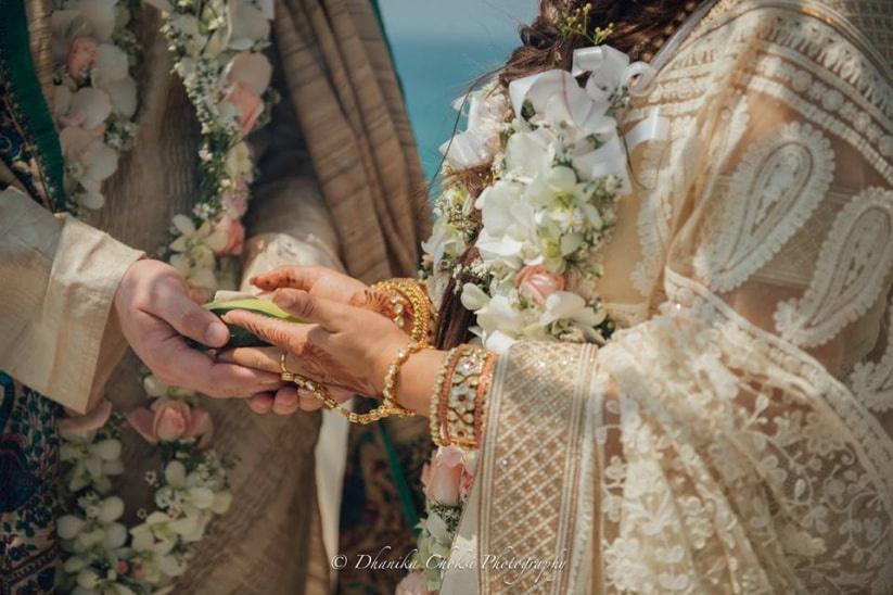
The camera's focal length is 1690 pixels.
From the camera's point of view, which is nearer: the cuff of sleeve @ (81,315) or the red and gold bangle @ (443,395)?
red and gold bangle

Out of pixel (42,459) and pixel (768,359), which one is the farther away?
pixel (42,459)

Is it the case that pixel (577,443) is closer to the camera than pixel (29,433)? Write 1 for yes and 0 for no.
1

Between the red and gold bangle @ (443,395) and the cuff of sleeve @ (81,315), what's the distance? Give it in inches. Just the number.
14.5

